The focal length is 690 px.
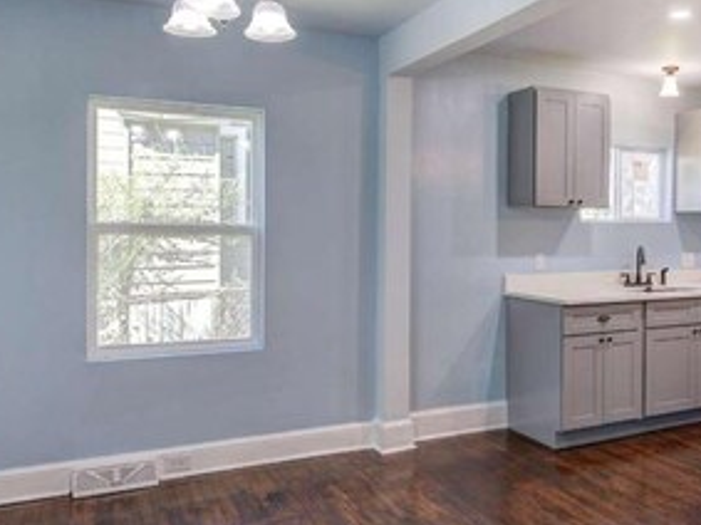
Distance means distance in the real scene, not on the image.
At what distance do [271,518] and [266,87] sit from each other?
7.65 ft

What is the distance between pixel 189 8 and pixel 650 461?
136 inches

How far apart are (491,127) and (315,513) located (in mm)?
2731

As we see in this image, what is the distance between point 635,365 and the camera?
430cm

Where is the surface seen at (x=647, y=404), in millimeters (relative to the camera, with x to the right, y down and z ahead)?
(1978, 941, 4350)

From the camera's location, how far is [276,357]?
13.7ft

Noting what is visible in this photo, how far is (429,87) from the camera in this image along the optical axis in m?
4.45

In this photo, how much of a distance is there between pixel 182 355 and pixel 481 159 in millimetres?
2286

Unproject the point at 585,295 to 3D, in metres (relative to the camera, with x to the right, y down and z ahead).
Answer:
(1.61, 0.22, 4.48)

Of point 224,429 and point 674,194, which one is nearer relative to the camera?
point 224,429

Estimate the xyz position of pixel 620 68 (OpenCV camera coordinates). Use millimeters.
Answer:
(2021, -1450, 4848)

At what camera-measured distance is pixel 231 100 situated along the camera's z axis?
399cm

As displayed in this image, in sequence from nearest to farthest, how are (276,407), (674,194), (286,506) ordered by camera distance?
(286,506) → (276,407) → (674,194)

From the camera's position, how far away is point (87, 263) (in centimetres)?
378

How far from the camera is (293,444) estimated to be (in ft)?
13.8

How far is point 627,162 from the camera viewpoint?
206 inches

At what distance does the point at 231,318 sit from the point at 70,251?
92cm

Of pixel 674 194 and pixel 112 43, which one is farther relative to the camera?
pixel 674 194

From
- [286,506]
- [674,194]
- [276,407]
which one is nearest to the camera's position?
[286,506]

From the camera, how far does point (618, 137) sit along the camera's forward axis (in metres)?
5.10

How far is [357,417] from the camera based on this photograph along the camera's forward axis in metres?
4.37

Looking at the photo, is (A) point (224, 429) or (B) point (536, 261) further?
(B) point (536, 261)

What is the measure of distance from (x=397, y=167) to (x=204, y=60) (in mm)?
1256
